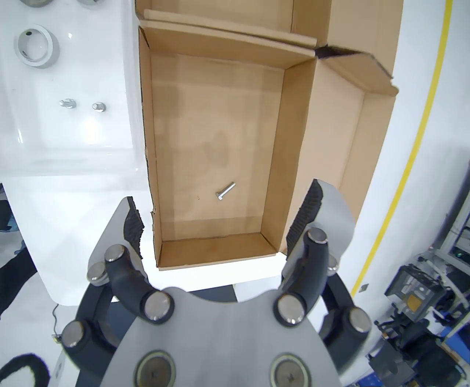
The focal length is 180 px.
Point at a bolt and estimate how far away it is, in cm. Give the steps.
Location: (224, 190)
Edge pixels: (217, 197), (233, 182)
Size in pixels = √((233 − 217)² + (197 − 182)²) = 22 px
True size ≈ 4.0 cm
Distance from the camera = focal length × true size / size in pixels = 180 × 4.0 / 22 = 32.7 cm
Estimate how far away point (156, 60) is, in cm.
23.4
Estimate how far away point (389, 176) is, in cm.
139.7
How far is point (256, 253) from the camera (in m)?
0.320
